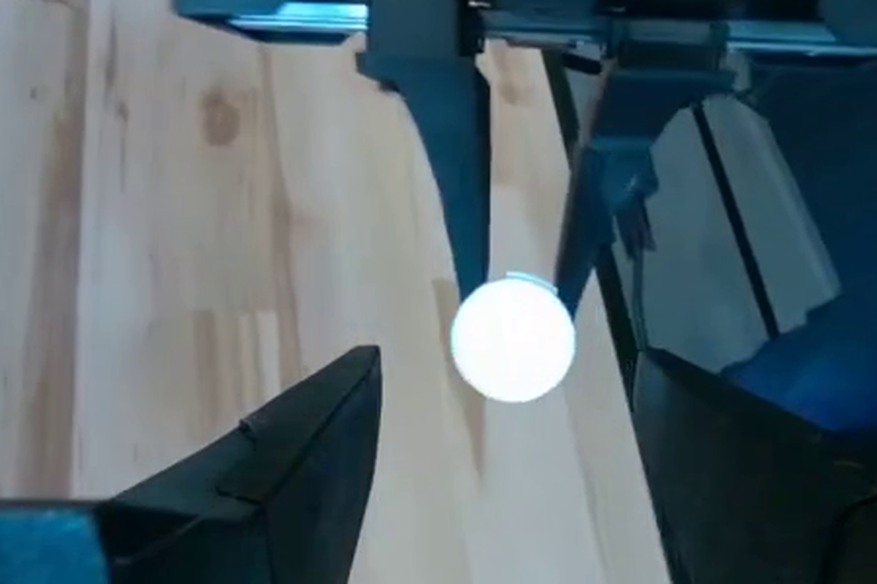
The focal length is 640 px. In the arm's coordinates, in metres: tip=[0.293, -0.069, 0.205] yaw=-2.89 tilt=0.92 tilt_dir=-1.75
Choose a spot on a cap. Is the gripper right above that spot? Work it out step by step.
Cap: pixel (512, 336)
Going straight down, the gripper lands at: (247, 504)
Error right in the picture ~ 0.010 m
Error up in the picture ~ 0.014 m
Picture right, in the arm's axes = (cos(yaw), sin(yaw)) = (cos(-2.89), sin(-2.89)) = (-0.969, -0.249)
Picture up, in the arm's axes = (-sin(yaw), cos(yaw)) = (0.249, -0.969)
Move = error right * picture right + error up * picture up = 0.010 * (-0.969, -0.249) + 0.014 * (0.249, -0.969) = (-0.006, -0.016) m
Goal = tip + move = (0.293, -0.069) + (-0.006, -0.016) = (0.287, -0.085) m
Distance to move = sqrt((-0.006)**2 + (-0.016)**2) = 0.017 m
Lined up (within 0.02 m)? 0.017 < 0.02, so yes
